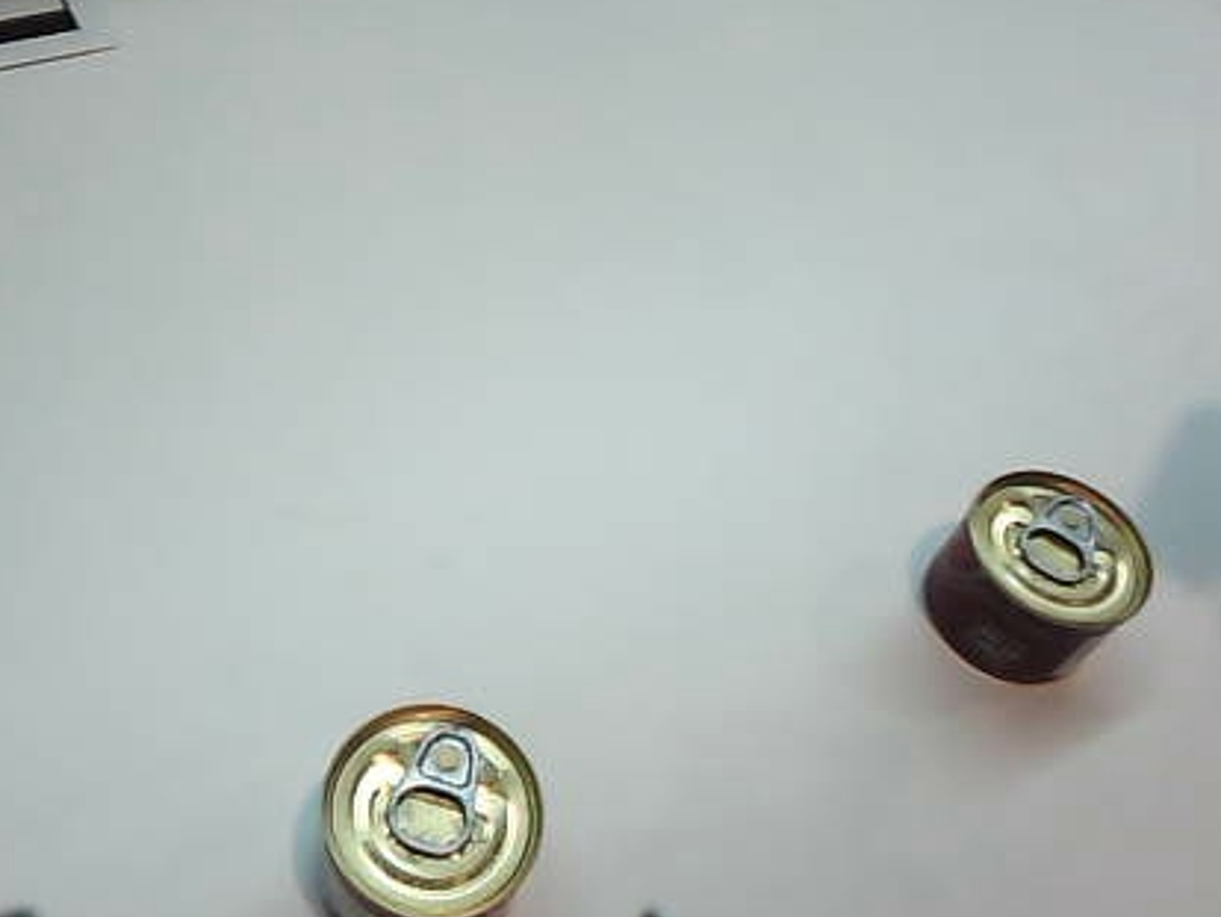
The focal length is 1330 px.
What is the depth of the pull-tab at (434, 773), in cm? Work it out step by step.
Real span: about 3.1 cm
Edge pixels: (426, 853), (439, 730)
Span in pixels = sqrt((439 - 426)^2 + (853 - 730)^2) = 124 px
Distance = focal length * real span / span in pixels = 1330 * 3.1 / 124 = 33.2 cm
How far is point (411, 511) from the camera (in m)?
0.427
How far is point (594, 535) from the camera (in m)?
0.431
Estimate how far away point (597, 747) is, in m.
0.386
